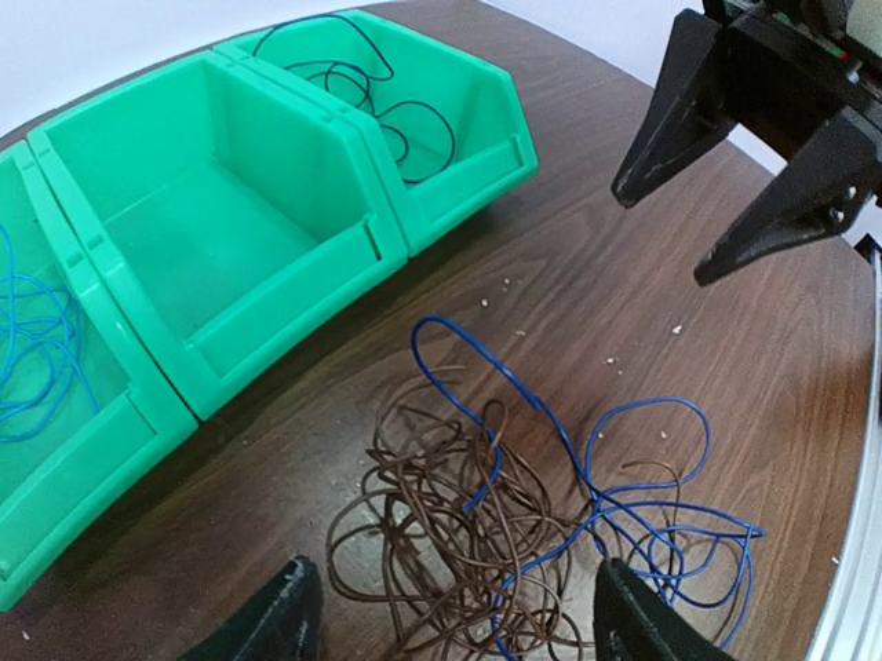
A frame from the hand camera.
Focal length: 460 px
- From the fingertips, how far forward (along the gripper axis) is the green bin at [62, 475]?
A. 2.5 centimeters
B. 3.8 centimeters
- A. 2.5 centimeters
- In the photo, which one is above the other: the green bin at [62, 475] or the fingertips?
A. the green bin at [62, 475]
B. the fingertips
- A. the green bin at [62, 475]
